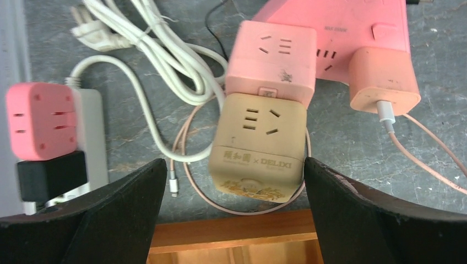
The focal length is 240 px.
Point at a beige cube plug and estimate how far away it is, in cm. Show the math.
Pixel: (256, 158)
Opposite edges: (214, 139), (304, 155)
Size in the image = sqrt((304 - 214)^2 + (155 - 139)^2) = 91 px
True size ≈ 5.5 cm
Depth = focal length * true size / size in the image = 240 * 5.5 / 91 = 14.5 cm
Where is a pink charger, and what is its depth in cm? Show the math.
Pixel: (39, 101)
Opposite edges: (38, 82), (45, 159)
Size in the image = sqrt((45 - 38)^2 + (159 - 82)^2) = 77 px
True size ≈ 6.3 cm
Depth = focal length * true size / size in the image = 240 * 6.3 / 77 = 19.6 cm
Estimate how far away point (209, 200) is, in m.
0.263
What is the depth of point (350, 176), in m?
0.244
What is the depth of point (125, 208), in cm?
9.3
